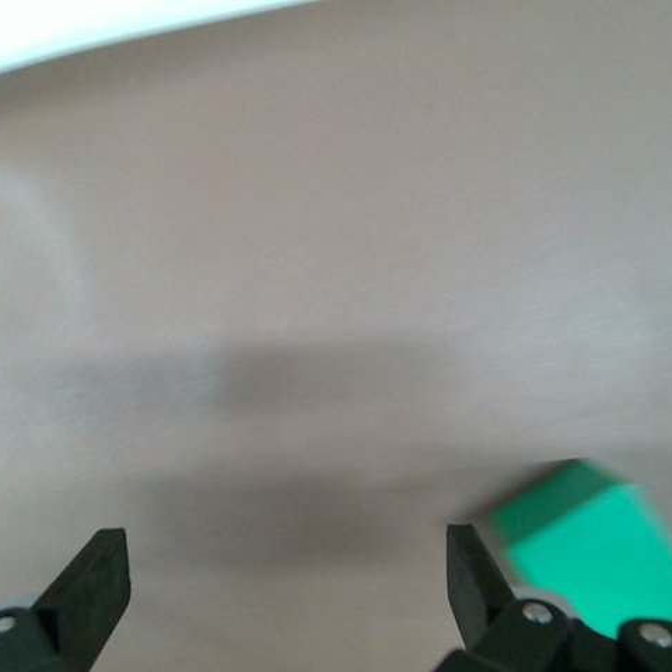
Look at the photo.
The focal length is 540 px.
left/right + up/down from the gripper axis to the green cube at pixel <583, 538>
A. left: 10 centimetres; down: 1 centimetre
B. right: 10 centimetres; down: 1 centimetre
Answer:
B.
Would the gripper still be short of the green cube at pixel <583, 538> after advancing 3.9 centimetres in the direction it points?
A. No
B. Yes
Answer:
A.
